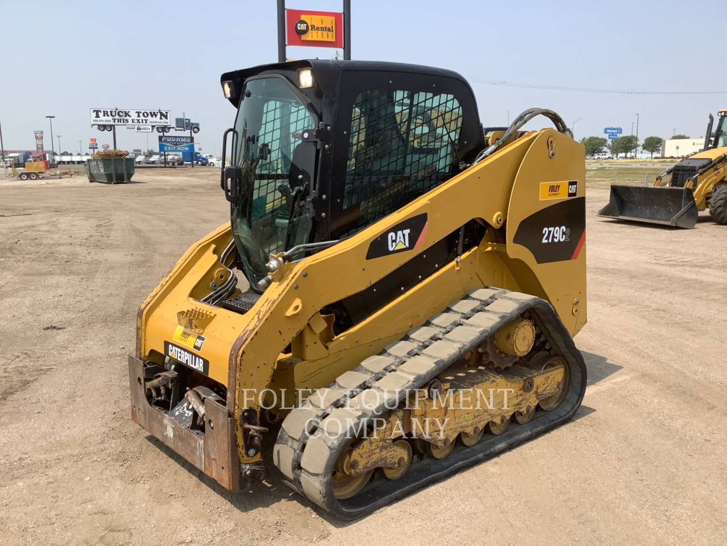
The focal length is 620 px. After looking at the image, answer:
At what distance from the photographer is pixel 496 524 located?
342 centimetres

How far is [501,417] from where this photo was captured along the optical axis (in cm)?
432

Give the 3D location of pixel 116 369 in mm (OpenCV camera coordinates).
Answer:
(-2314, 900, 5793)

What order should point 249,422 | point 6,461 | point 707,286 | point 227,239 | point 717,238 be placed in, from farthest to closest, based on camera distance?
point 717,238, point 707,286, point 227,239, point 6,461, point 249,422

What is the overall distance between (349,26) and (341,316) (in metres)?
8.32

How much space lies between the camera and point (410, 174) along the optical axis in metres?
4.32

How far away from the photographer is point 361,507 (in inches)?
137

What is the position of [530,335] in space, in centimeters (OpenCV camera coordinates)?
(120, 45, 443)

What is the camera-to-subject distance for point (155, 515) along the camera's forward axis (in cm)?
354

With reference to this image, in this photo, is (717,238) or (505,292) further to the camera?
(717,238)

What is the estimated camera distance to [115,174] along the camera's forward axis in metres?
34.6

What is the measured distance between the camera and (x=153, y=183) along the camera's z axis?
35.4 metres

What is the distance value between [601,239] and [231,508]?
12.0m

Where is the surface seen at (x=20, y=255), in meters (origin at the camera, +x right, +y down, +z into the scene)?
(-6.36, -0.32, 11.48)

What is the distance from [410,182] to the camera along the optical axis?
4336 millimetres

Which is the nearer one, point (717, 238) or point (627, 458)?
point (627, 458)

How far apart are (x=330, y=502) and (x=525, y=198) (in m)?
2.60

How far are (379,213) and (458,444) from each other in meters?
1.67

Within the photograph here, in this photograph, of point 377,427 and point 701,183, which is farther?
point 701,183

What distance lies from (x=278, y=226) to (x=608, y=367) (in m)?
3.68

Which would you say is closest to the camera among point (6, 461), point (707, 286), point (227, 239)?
point (6, 461)

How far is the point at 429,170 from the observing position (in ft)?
14.5

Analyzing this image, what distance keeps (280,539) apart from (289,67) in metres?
2.81
